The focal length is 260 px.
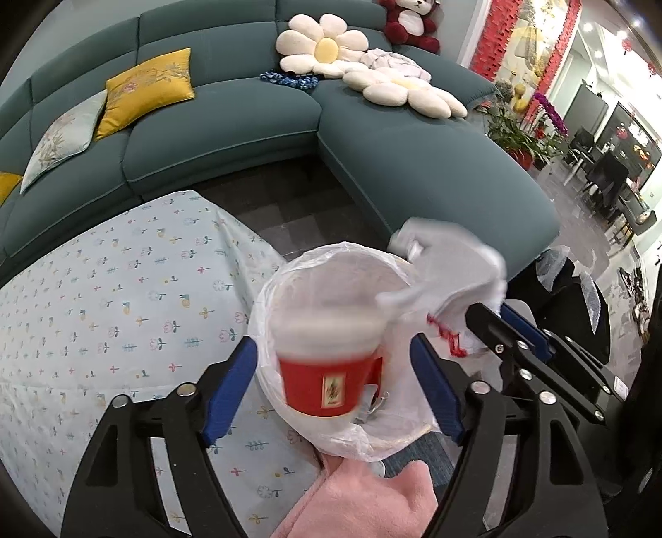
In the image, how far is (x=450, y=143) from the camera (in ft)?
2.143

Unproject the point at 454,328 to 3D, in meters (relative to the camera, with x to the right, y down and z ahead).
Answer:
(0.080, 0.039, 0.151)

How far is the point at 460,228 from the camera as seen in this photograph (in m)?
0.498

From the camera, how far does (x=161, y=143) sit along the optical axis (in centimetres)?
57.5

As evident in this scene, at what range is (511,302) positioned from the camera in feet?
1.875

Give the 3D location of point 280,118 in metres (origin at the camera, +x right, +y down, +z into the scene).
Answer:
(-0.169, -0.490, 0.719)

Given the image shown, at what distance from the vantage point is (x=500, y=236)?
20.31 inches

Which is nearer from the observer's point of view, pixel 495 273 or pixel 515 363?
pixel 515 363

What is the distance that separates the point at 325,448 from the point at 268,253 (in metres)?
0.404

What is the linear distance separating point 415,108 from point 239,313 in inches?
32.92

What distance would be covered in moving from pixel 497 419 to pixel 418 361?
0.050 metres

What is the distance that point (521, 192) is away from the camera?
24.86 inches

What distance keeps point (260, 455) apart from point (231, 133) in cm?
80.4

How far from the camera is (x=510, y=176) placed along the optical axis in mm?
655

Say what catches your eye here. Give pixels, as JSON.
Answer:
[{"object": "blurred red paper cup", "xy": [325, 373]}]

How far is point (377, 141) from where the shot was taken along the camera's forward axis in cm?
63.0

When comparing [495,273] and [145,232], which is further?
[145,232]

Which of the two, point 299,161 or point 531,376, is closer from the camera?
point 531,376
